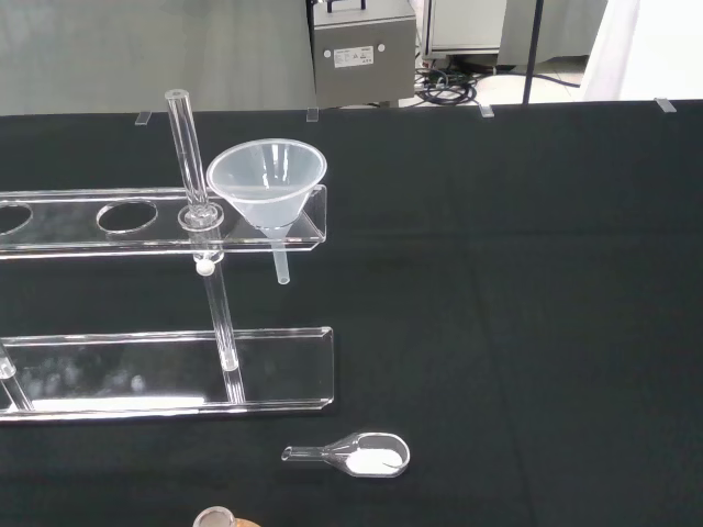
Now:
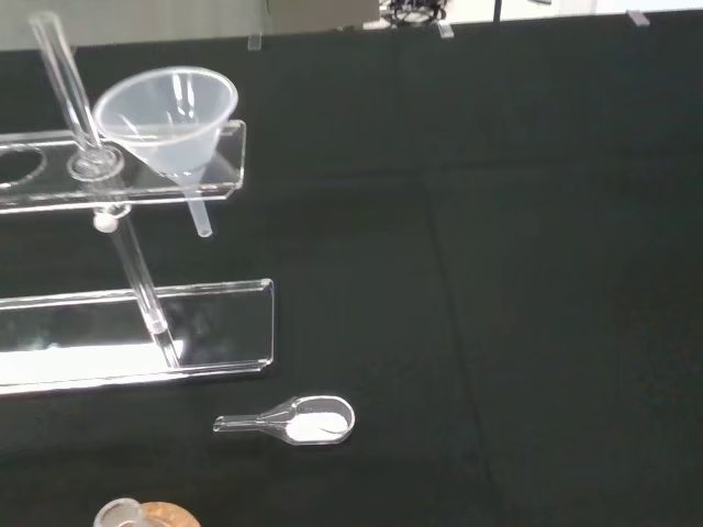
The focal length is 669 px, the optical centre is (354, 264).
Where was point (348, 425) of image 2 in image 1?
[403, 461]
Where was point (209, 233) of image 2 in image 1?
[287, 281]
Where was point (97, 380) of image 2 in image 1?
[174, 410]
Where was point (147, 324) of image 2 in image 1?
[222, 362]
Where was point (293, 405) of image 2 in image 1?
[355, 440]
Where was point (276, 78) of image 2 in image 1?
[332, 148]
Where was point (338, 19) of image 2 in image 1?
[376, 93]
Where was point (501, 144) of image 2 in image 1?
[539, 214]
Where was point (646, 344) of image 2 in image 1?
[677, 401]
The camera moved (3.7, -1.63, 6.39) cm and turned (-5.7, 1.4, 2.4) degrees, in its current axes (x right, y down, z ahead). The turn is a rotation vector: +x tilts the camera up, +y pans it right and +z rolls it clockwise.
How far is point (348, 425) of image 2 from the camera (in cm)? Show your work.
In image 1: (403, 461)
Lens distortion: small
Without the rotation = (403, 461) rotated by (5.7, -1.4, -2.4) degrees = (392, 388)
Parallax in x = 392 − 348 = 44 px
Pixels from centre = 392 − 354 = 38 px
Depth = (focal length × move right − pixels from centre × move ahead) / parallax = (669 × 3.7 − 38 × 6.39) / 44 = (2475.3 − 242.82) / 44 = 2232.48 / 44 = 50.7 cm
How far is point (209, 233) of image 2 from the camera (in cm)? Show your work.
In image 1: (287, 281)
Lens distortion: small
Without the rotation = (287, 281) rotated by (5.7, -1.4, -2.4) degrees = (270, 217)
Parallax in x = 270 − 209 = 61 px
Pixels from centre = 270 − 354 = -84 px
Depth = (focal length × move right − pixels from centre × move ahead) / parallax = (669 × 3.7 − (-84) × 6.39) / 61 = (2475.3 − (-536.76)) / 61 = 3012.06 / 61 = 49.4 cm
